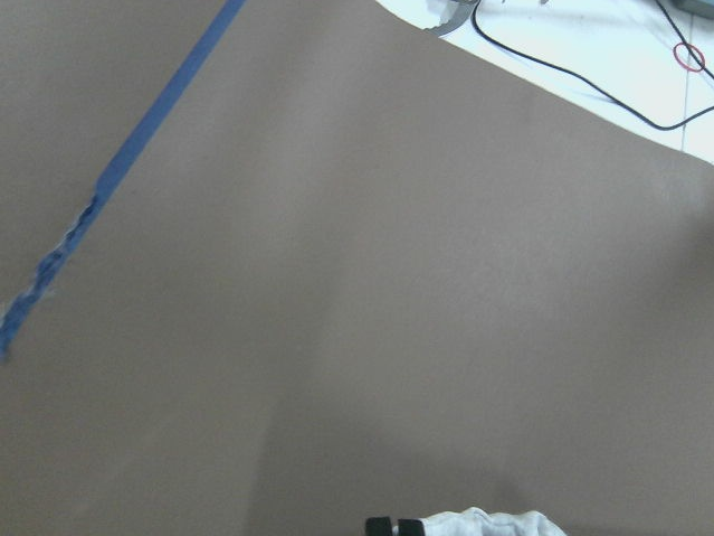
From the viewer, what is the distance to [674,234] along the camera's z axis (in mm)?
339

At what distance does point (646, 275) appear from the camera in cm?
32.0

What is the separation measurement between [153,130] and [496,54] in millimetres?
374

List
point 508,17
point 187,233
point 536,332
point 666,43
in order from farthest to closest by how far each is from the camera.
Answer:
point 666,43, point 508,17, point 536,332, point 187,233

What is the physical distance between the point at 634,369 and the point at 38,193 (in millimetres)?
326

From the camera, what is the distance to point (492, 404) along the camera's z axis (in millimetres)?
264

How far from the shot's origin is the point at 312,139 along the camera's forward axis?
29.9 cm

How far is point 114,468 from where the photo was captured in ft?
0.702

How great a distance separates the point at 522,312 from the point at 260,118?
18.3cm

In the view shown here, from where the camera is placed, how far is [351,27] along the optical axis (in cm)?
33.9

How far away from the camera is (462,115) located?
0.334 metres

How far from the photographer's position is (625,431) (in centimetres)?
27.6

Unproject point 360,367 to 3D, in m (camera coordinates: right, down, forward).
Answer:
(0.002, 0.049, 0.255)

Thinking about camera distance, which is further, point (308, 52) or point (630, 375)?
point (308, 52)

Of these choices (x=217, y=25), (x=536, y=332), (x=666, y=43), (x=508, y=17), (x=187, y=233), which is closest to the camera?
(x=187, y=233)

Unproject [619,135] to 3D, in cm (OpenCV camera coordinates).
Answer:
(18.3, -9.2, 36.1)

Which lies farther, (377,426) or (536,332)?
(536,332)

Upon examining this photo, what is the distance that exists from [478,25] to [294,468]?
47.4cm

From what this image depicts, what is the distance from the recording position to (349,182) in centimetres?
29.4

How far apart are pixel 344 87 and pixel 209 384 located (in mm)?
192

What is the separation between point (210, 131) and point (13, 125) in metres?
0.095

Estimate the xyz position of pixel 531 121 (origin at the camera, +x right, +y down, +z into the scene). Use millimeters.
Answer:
(116, -98, 347)

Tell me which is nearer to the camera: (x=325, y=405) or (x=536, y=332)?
(x=325, y=405)
